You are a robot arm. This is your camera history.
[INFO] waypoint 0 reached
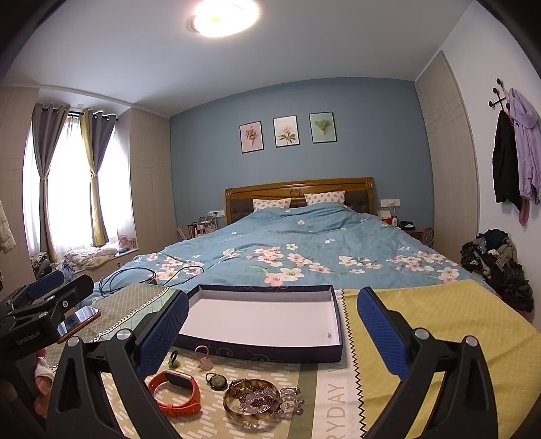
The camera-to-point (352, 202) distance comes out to two hundred sixteen centimetres.
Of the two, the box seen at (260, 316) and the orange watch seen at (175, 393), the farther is the box.
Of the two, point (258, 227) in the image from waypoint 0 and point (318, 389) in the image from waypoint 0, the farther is point (258, 227) in the image from waypoint 0.
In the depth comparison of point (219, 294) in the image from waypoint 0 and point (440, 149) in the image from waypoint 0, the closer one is point (219, 294) in the image from waypoint 0.
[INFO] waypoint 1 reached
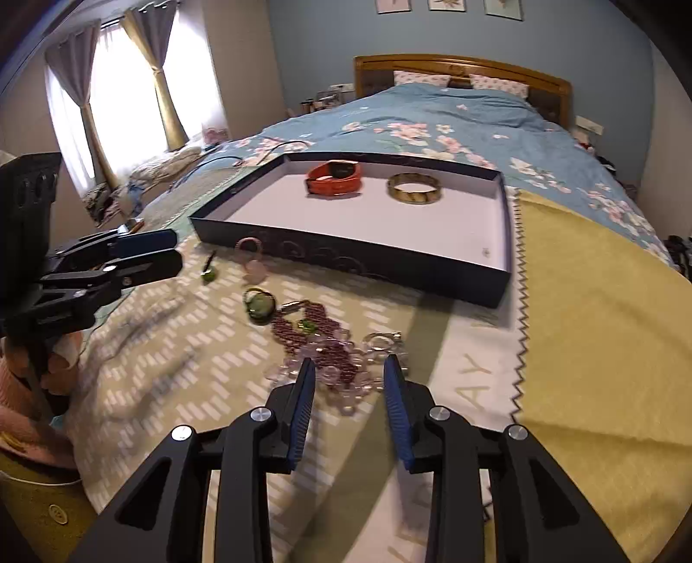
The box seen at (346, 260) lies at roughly nineteen centimetres from the camera.
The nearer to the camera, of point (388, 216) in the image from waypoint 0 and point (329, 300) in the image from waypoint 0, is point (329, 300) in the image from waypoint 0.
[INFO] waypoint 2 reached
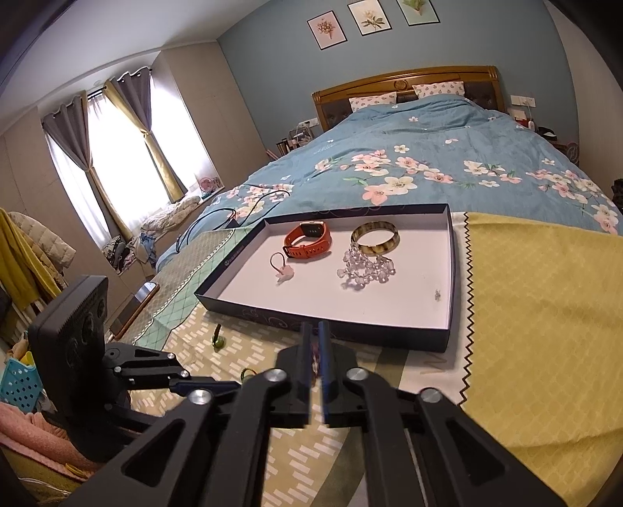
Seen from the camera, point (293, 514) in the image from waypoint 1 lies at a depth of nine centimetres.
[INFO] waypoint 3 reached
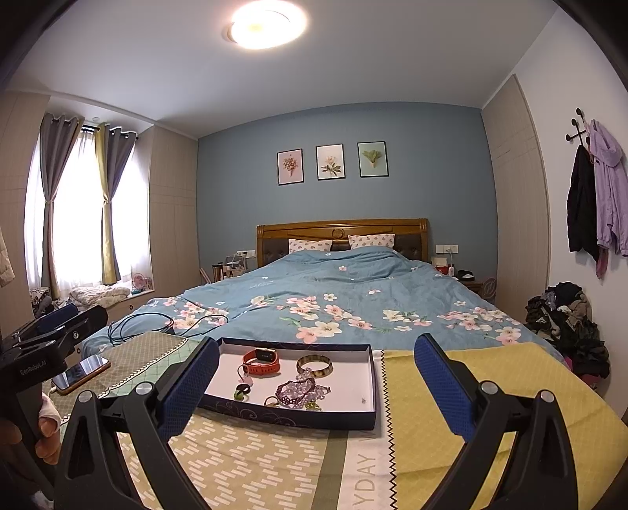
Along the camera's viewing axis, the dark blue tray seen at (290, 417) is twenty-five centimetres out.
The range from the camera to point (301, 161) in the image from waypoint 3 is two hundred forty-eight centimetres.
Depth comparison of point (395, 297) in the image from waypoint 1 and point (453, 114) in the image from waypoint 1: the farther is point (453, 114) in the image from waypoint 1.
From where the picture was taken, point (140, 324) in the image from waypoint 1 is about nineteen centimetres away.
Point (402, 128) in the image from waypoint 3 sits two hundred sixteen centimetres from the camera.
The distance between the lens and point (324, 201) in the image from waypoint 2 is fifty-nine centimetres.
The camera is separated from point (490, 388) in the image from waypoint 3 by six centimetres.
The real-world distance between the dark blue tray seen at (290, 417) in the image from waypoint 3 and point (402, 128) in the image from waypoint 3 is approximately two hundred seventy-five centimetres.
